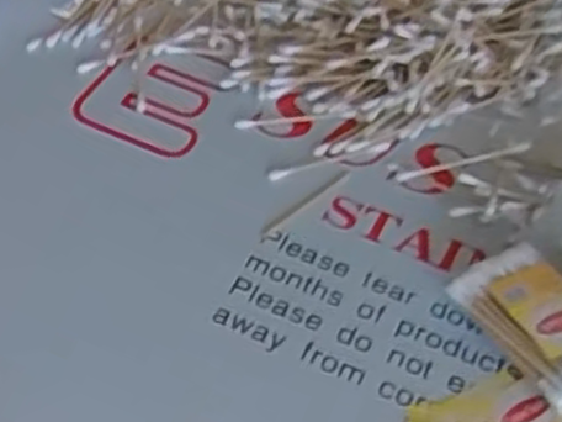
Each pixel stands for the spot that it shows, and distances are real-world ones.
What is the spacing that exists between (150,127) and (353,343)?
0.17 meters

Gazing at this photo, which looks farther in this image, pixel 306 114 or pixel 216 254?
pixel 306 114

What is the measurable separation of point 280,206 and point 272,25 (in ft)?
0.47

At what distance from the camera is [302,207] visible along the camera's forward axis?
47.6 centimetres

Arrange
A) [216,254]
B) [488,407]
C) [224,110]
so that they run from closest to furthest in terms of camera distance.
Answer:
[488,407], [216,254], [224,110]

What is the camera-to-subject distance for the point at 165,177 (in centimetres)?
48.7

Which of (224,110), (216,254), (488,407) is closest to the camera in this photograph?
(488,407)

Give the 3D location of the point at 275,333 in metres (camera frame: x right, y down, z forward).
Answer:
(-0.003, 0.055, 0.423)

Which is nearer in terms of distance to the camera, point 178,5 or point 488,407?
point 488,407

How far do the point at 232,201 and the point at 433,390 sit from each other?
136mm

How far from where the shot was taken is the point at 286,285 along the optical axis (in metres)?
0.44

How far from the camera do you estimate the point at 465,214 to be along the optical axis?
19.12 inches

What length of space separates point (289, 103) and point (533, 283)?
6.76 inches

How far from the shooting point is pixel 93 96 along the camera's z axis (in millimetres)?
507

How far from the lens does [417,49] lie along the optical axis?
1.788ft

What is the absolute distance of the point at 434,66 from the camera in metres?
0.54

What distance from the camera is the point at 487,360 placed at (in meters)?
0.43

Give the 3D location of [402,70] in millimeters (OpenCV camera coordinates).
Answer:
(65, -76, 540)

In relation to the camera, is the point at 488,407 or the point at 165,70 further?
the point at 165,70

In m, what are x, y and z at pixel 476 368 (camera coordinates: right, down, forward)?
(0.086, 0.070, 0.428)

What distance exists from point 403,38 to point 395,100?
3.8 cm

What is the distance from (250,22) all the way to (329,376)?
244 mm

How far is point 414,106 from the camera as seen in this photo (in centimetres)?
53.1
